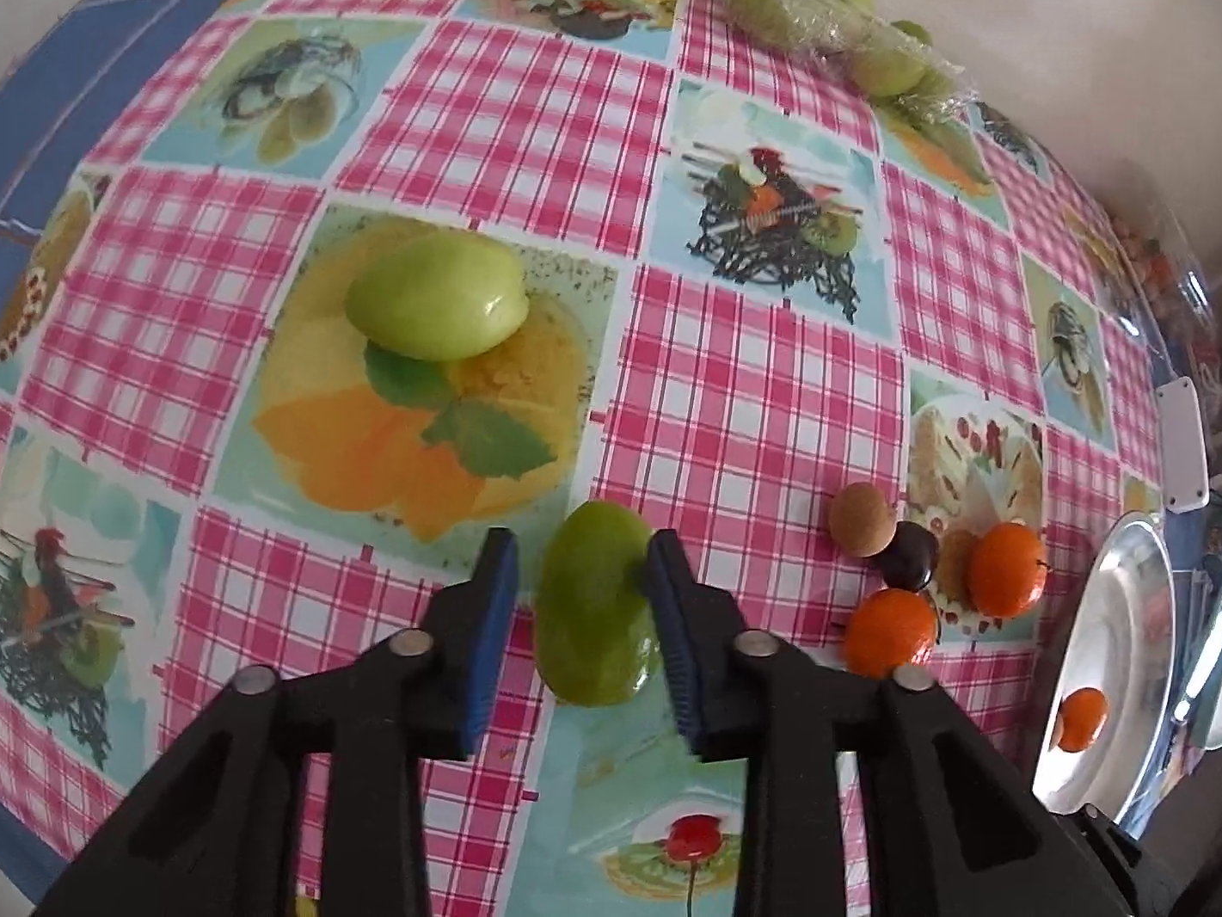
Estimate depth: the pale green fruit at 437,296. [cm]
approx. 13.6 cm
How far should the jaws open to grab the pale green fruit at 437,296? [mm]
approx. 50 mm
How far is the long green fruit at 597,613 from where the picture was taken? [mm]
approx. 118 mm
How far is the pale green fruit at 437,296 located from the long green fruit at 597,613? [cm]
approx. 9.1 cm
